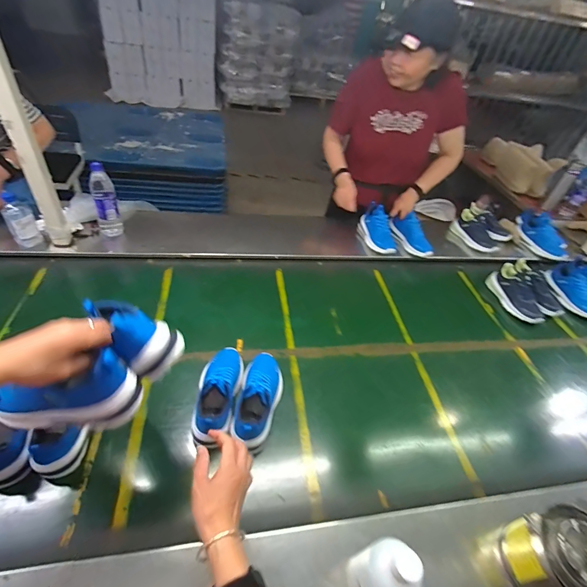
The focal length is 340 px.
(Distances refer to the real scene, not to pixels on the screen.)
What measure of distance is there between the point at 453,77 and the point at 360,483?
4.119 ft

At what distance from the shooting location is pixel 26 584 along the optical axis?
19.75 inches

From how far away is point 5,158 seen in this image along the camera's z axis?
1.022 metres

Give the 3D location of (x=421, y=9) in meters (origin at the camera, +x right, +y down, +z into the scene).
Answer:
(0.345, -0.766, 0.908)

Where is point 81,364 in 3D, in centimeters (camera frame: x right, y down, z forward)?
(-27.5, 9.2, 43.7)

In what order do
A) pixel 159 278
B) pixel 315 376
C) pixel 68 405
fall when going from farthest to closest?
pixel 159 278
pixel 315 376
pixel 68 405

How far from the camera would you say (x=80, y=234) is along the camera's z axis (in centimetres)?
110.6

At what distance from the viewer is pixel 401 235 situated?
1.295 m

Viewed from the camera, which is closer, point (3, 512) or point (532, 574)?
point (532, 574)

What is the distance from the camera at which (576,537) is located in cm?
54.4

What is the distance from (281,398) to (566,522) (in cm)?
55.3

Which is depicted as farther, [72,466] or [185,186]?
[185,186]

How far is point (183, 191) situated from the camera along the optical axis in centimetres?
219.1

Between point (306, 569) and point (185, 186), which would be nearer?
point (306, 569)

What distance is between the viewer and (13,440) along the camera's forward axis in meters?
0.602

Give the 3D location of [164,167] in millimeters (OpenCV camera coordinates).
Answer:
(-794, -778, 2076)

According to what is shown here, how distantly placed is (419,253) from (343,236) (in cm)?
32.2

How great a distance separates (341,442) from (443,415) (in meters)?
0.277

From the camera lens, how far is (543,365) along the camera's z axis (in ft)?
3.511

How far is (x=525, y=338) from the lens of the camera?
43.29 inches

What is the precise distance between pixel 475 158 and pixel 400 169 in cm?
116.4

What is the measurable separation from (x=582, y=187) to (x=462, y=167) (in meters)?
0.680

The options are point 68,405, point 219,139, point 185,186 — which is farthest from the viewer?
point 219,139
